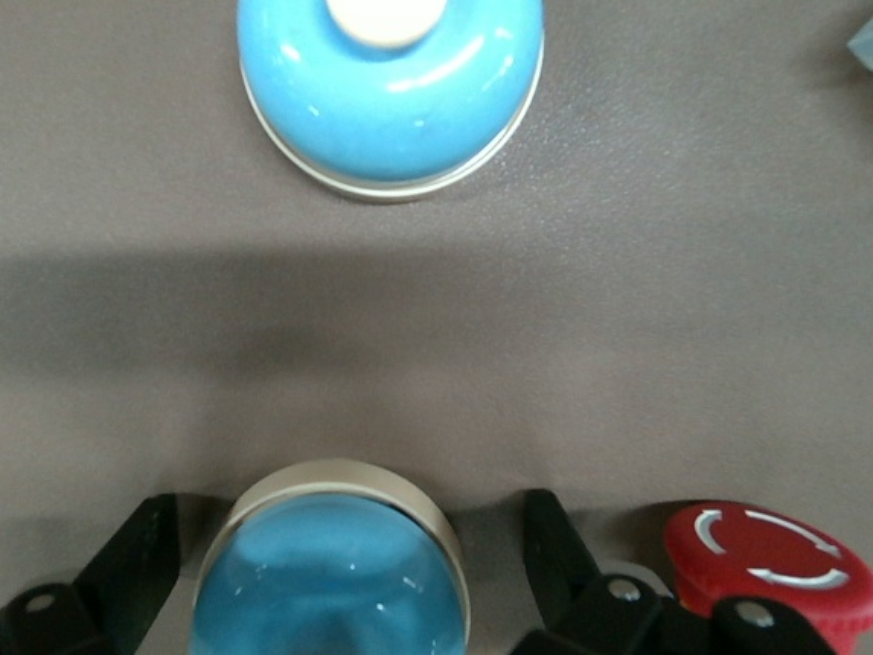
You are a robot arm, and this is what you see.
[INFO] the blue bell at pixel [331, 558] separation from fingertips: 0.052 meters
